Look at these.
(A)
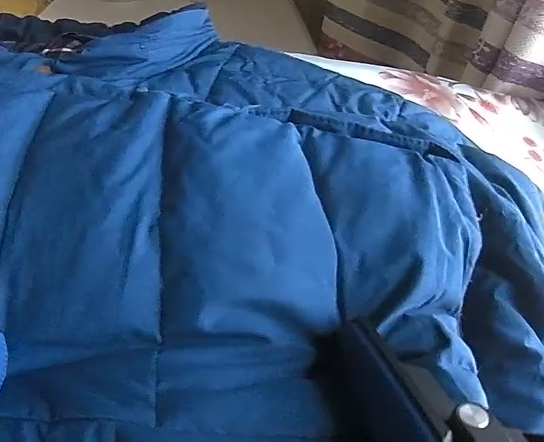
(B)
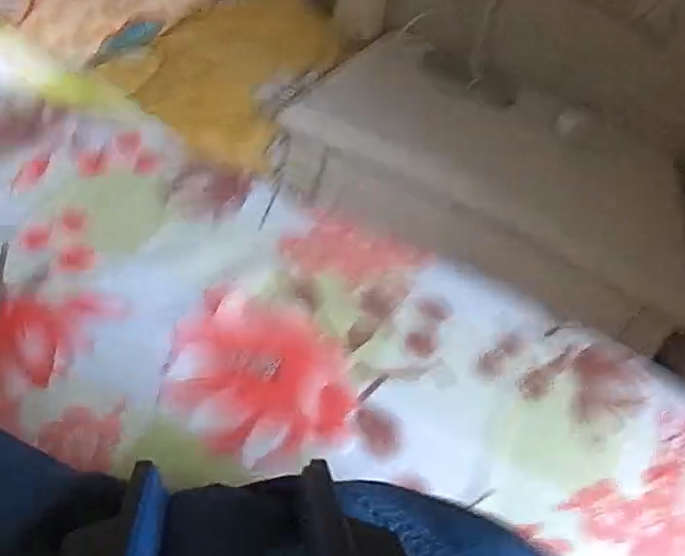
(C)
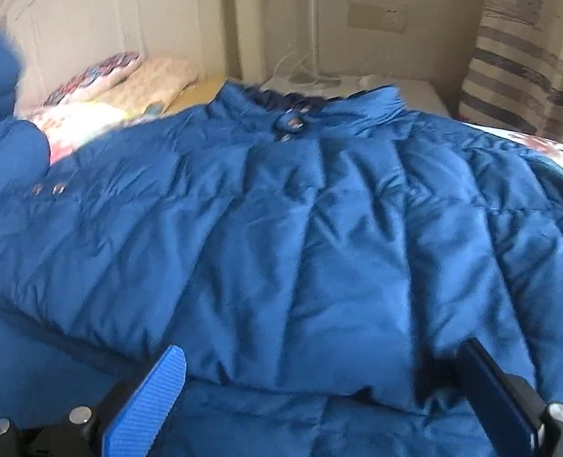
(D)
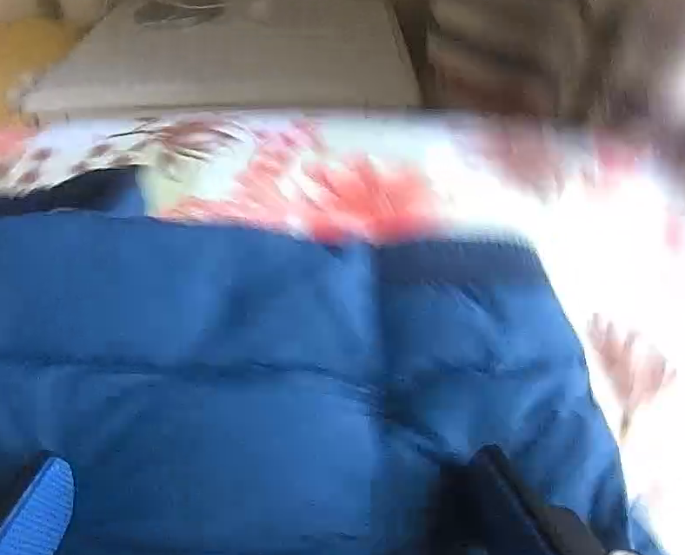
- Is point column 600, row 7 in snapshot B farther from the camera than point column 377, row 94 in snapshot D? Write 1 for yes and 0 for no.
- 1
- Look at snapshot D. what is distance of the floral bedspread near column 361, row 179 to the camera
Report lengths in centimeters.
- around 27.5 centimeters
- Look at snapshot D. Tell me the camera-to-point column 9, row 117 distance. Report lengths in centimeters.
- around 64.4 centimeters
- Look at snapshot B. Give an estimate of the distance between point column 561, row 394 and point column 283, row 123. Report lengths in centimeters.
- around 50.2 centimeters
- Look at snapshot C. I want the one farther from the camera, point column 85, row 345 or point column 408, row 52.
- point column 408, row 52
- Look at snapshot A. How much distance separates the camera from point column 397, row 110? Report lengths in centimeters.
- around 24.5 centimeters
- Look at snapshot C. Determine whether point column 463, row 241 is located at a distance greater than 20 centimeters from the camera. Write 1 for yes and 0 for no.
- 0
